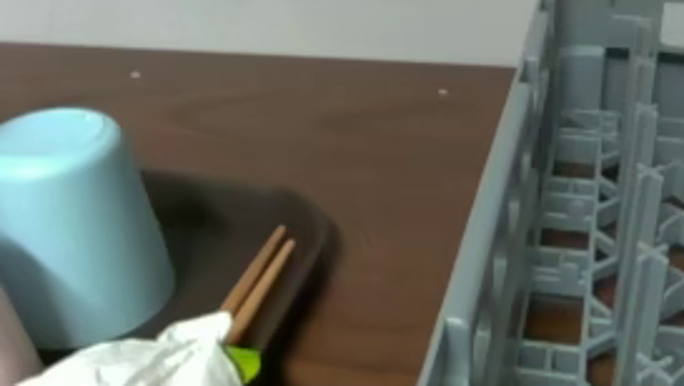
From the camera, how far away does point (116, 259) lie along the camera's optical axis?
0.36m

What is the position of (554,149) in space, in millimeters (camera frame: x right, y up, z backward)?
(123, 25, -458)

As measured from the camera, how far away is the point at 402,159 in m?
0.49

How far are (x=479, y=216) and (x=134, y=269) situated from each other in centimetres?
17.4

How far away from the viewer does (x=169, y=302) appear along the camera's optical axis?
1.274ft

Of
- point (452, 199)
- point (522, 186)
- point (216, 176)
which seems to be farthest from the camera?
point (216, 176)

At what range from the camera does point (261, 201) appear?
1.477 feet

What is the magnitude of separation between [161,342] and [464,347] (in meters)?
0.15

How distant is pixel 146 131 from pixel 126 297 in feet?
0.65

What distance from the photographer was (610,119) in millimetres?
465

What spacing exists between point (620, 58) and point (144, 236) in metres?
0.28

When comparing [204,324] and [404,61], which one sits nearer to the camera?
[204,324]

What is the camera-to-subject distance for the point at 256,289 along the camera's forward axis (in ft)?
1.23

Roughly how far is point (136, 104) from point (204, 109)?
0.05 m

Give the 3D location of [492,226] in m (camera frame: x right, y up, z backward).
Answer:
(0.046, -0.010, -0.244)

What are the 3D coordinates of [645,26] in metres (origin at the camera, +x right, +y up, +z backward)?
(0.172, 0.095, -0.440)

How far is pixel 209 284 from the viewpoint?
0.40 m

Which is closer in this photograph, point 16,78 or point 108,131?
point 108,131

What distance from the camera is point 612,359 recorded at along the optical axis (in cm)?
32.4

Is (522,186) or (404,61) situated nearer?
(522,186)

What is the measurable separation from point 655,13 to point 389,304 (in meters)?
0.23

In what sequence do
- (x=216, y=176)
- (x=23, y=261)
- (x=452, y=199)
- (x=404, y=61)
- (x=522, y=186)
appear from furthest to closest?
(x=404, y=61)
(x=216, y=176)
(x=452, y=199)
(x=23, y=261)
(x=522, y=186)

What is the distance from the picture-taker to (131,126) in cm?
55.1
